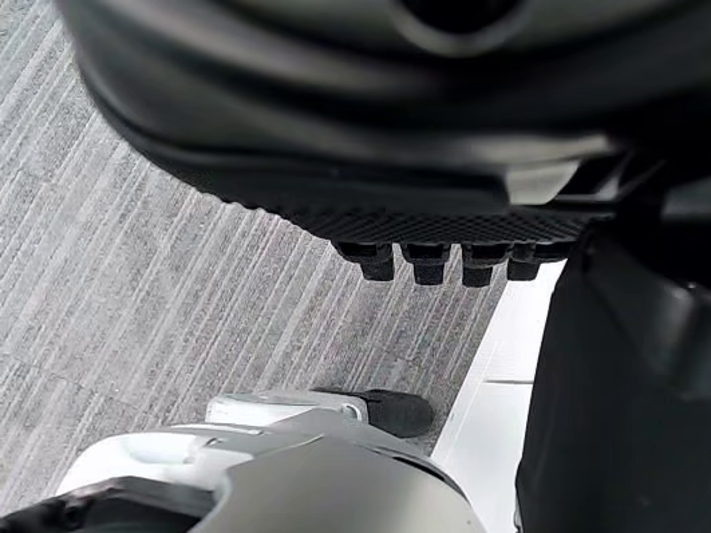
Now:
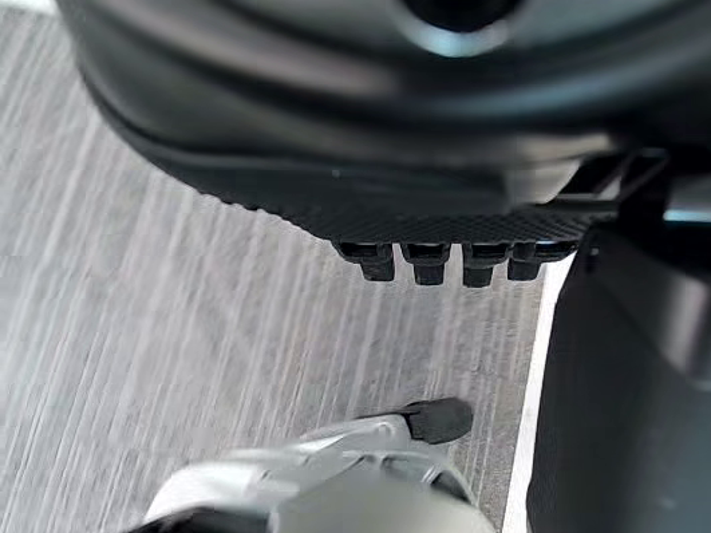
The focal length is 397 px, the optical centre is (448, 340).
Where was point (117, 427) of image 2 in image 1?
[15, 335]
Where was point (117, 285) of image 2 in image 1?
[48, 188]
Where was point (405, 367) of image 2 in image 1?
[333, 341]
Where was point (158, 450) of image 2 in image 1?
[52, 368]
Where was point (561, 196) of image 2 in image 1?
on the gripper
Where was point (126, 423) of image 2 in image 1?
[25, 333]
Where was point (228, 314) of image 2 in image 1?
[158, 243]
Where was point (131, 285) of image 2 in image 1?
[63, 191]
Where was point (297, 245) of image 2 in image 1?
hidden
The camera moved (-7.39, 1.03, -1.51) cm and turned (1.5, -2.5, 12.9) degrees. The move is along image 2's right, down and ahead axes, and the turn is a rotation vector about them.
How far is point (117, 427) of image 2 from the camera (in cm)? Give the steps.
Match in image 1: (15, 335)
Lens distortion: too large to triangulate
Estimated depth ≈ 55.0 cm
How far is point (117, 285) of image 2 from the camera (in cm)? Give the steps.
Match in image 1: (48, 188)
Lens distortion: too large to triangulate
Estimated depth ≈ 57.7 cm
